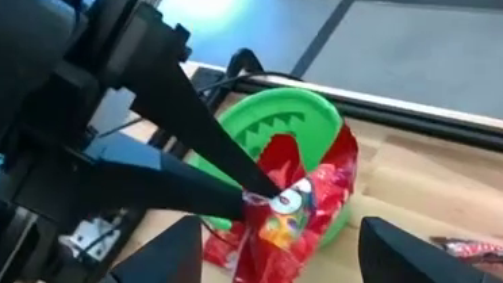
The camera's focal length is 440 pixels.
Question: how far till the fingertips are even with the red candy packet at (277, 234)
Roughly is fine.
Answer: 0.03 m

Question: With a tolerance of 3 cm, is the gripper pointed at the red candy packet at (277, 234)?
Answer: Yes

